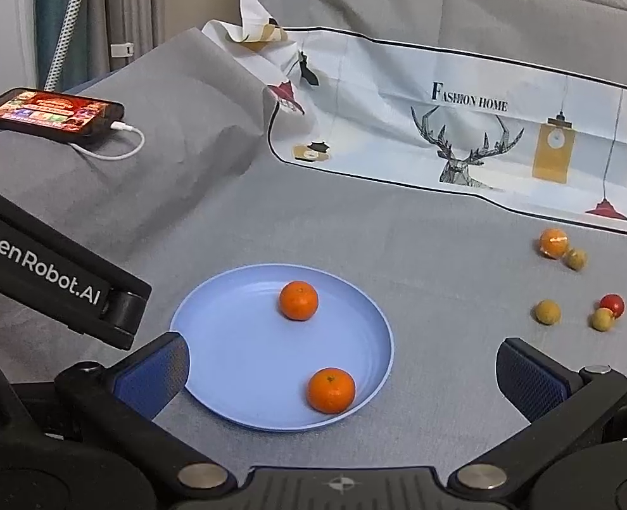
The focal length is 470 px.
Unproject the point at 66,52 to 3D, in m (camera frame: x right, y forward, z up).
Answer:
(-0.513, 0.811, 0.403)

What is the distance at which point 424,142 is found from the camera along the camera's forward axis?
2.481 ft

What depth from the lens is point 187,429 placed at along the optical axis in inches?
13.83

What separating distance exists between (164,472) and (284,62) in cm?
72.4

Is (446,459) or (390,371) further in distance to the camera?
(390,371)

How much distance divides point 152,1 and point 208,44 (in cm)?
61.7

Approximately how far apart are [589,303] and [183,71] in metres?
0.573

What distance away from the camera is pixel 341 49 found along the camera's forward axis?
0.727 m

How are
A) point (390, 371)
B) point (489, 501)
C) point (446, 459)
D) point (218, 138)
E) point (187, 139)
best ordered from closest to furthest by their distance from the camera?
1. point (489, 501)
2. point (446, 459)
3. point (390, 371)
4. point (187, 139)
5. point (218, 138)

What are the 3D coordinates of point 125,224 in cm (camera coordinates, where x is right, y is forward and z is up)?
(-19.2, 45.6, 2.9)

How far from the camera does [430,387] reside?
0.400m

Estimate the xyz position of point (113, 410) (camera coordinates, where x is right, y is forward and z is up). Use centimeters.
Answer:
(-3.5, 7.5, -2.7)

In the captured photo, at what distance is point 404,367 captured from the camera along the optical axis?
418 mm

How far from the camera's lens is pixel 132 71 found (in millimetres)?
514

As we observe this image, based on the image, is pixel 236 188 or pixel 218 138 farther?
pixel 236 188

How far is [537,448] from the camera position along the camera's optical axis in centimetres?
6.3

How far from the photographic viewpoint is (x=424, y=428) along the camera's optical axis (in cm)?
36.5

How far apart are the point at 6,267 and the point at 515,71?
28.87 inches

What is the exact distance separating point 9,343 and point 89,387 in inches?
12.64

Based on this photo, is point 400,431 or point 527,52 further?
point 527,52

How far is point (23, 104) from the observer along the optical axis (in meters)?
0.420

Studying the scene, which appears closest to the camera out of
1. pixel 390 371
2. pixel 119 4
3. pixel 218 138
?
pixel 390 371

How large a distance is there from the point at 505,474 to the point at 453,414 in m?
0.347
